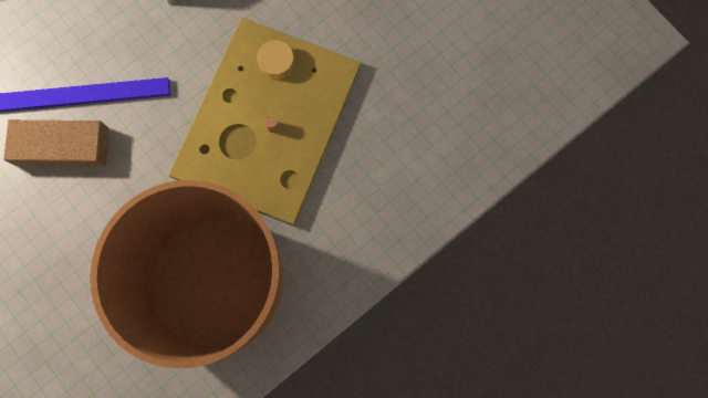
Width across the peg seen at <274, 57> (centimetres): 3
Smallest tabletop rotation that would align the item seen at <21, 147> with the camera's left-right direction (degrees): 1
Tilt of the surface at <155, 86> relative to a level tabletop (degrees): 0
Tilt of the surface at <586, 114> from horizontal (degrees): 0
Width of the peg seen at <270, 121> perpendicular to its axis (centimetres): 1
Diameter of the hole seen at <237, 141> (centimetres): 3
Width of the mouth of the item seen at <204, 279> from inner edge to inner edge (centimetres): 12
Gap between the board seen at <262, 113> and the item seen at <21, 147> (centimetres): 6
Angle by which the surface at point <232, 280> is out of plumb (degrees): 90
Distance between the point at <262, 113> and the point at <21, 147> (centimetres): 20
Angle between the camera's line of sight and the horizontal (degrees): 79
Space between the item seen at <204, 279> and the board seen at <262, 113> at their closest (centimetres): 1
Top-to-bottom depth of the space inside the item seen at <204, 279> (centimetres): 10
